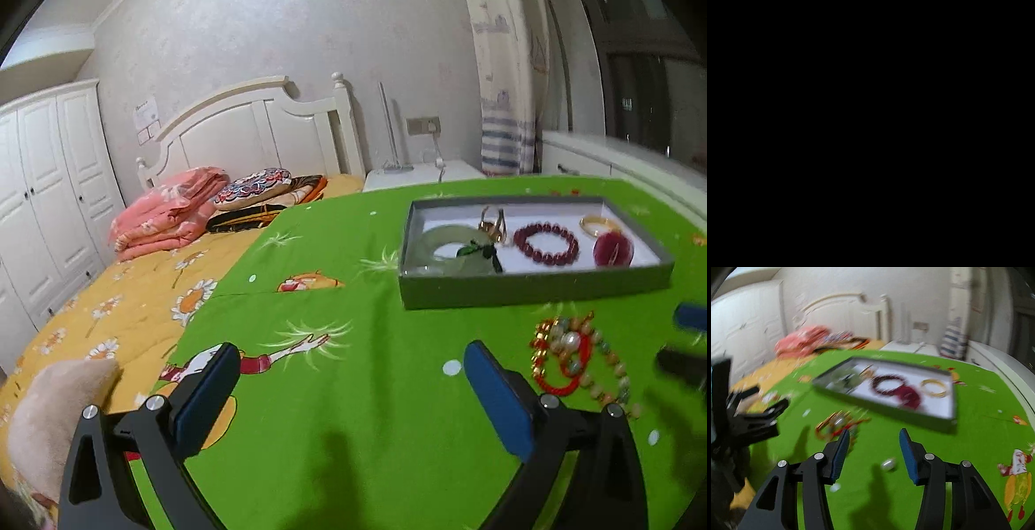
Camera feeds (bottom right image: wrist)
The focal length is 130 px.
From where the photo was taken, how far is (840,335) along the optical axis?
1151 millimetres

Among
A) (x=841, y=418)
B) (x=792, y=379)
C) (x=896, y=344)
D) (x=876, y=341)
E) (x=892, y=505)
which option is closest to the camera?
(x=892, y=505)

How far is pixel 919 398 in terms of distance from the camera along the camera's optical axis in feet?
0.641

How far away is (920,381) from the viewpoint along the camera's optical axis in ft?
0.951

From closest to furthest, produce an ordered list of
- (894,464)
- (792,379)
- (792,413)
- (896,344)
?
(894,464) < (792,413) < (792,379) < (896,344)

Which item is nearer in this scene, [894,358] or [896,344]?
[894,358]

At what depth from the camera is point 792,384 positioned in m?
0.340

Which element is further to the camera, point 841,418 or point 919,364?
point 919,364

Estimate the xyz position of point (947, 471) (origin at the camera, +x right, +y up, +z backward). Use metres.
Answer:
(0.047, -0.046, -0.061)

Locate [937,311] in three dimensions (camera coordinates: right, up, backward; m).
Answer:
(0.664, 0.910, -0.982)

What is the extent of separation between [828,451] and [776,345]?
1942mm

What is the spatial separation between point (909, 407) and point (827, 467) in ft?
0.550

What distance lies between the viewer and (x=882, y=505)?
10.3 centimetres

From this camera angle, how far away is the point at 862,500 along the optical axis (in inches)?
4.31

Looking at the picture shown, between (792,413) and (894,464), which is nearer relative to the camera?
(894,464)

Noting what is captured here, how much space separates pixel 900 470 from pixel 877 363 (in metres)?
0.287

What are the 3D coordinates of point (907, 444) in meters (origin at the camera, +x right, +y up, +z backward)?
(0.026, -0.035, -0.090)

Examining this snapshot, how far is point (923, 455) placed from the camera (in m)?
0.077

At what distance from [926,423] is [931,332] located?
1345 millimetres

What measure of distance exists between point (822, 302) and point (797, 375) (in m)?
1.532

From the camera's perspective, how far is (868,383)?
29.6cm

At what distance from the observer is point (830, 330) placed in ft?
4.901

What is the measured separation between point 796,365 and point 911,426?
1196mm
